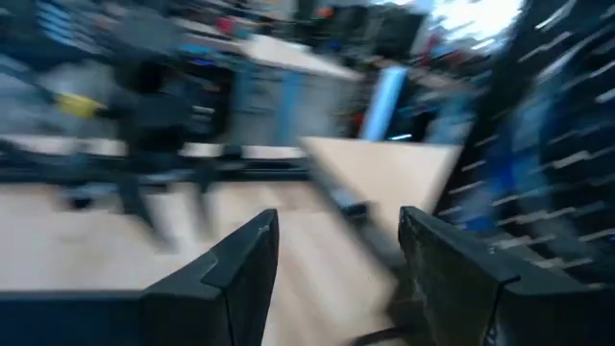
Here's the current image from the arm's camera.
the spot at pixel (51,284) distance to camera (mm): 357
the spot at pixel (326,325)–the spot at pixel (51,284) distance (mm): 329
the spot at pixel (186,191) z-depth (mm): 581
the spot at pixel (326,325) depth (mm): 393
